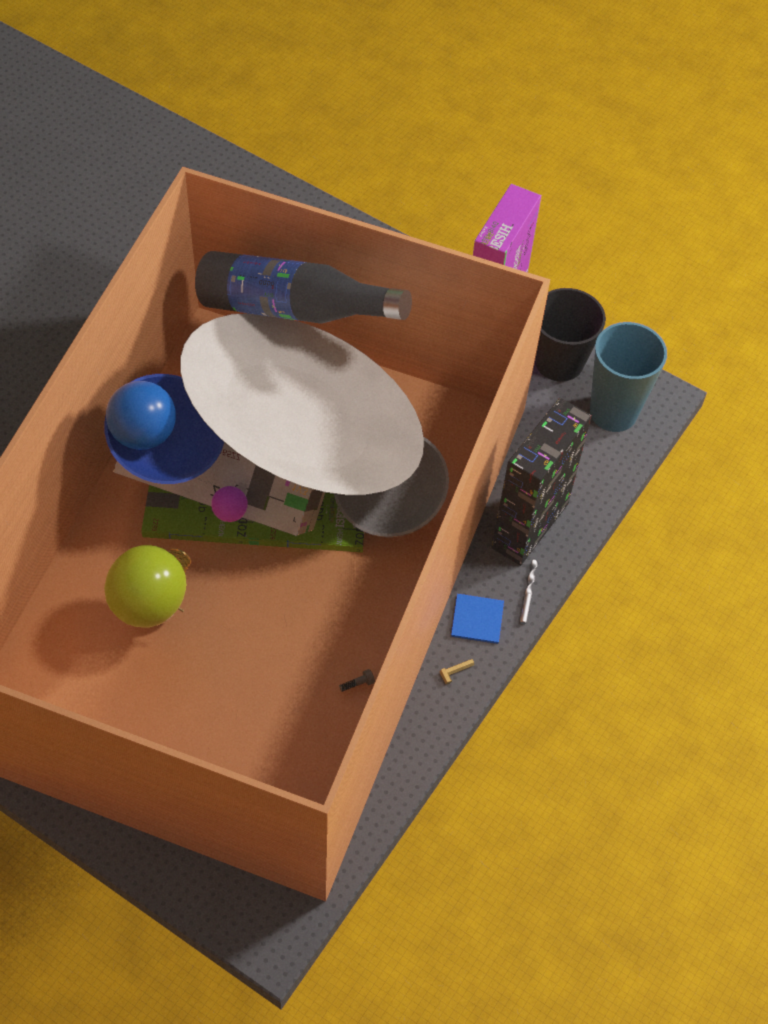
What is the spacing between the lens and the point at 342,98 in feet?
9.80

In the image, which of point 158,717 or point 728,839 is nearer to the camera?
point 158,717

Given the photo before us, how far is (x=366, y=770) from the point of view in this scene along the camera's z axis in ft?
4.48

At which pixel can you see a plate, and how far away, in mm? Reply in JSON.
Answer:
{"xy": [302, 404], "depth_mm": 1562}

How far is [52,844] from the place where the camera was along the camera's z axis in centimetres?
142.6

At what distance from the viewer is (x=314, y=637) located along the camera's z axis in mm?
1533

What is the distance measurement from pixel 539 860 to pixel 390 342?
0.87 m

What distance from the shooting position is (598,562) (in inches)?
96.21

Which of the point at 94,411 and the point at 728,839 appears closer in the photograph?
the point at 94,411

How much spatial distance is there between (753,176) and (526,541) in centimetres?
162.9

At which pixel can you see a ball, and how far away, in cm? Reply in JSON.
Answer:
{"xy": [229, 503], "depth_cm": 148.9}

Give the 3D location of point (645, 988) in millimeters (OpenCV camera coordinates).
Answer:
(358, 653, 2083)

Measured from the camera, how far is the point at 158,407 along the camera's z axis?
4.749 feet

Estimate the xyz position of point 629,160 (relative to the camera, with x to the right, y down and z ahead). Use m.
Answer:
(0.473, -0.677, 2.928)

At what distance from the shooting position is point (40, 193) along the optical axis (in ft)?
6.05

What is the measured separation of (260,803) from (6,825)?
104.8 cm

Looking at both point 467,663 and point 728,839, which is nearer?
point 467,663

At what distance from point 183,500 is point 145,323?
191 millimetres

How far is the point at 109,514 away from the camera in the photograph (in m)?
1.60
